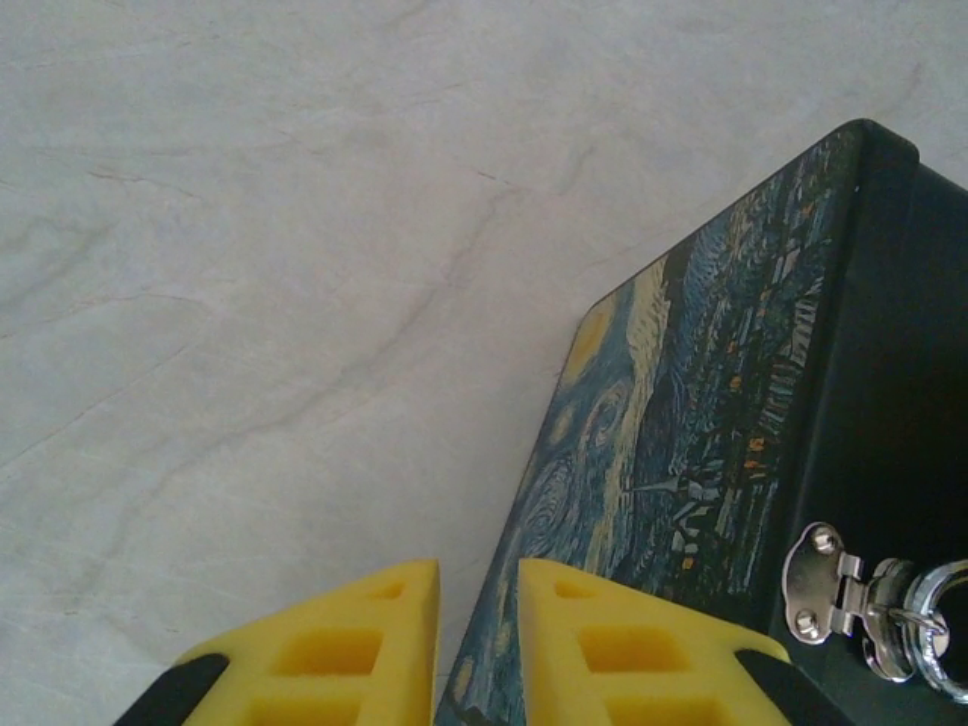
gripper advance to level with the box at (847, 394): 40 mm
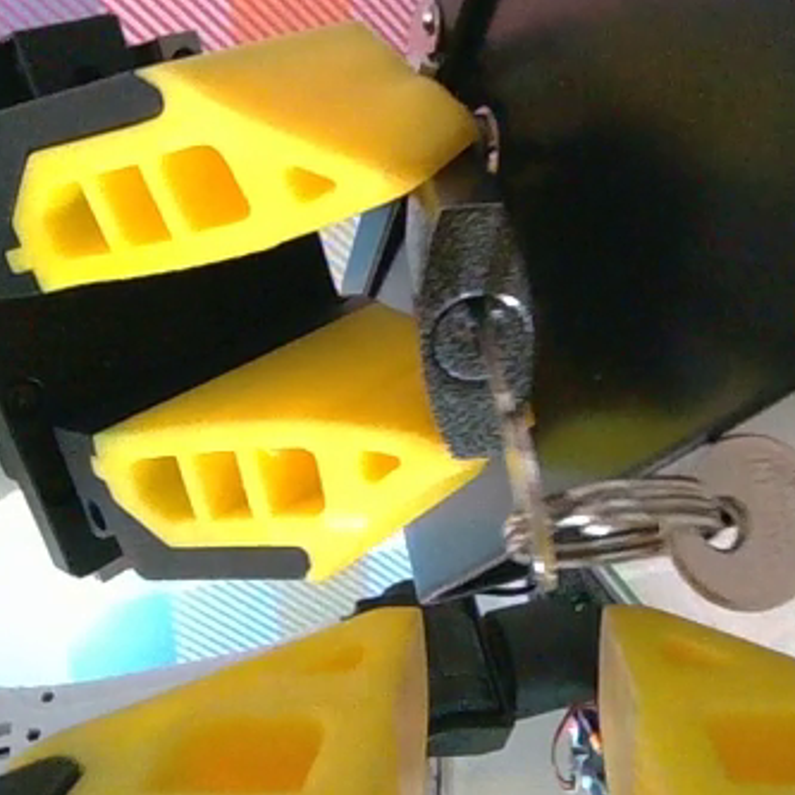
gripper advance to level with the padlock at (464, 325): 26 mm
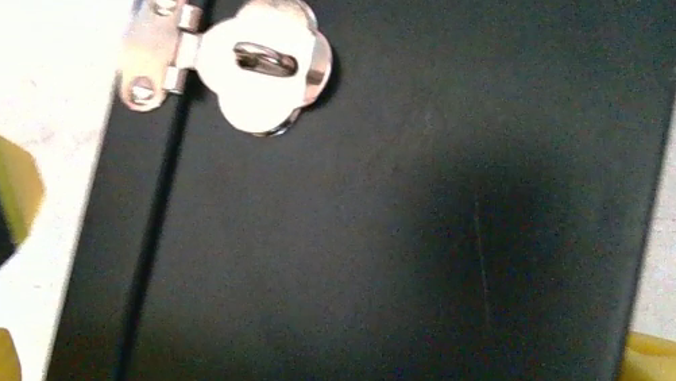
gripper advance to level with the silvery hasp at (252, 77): 14 mm
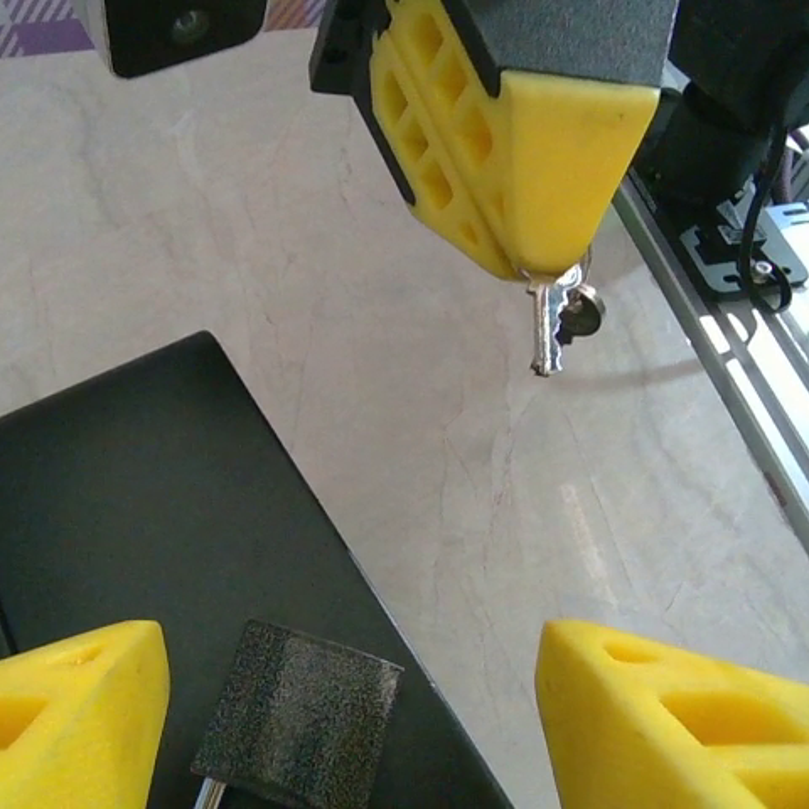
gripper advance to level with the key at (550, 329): 54 mm
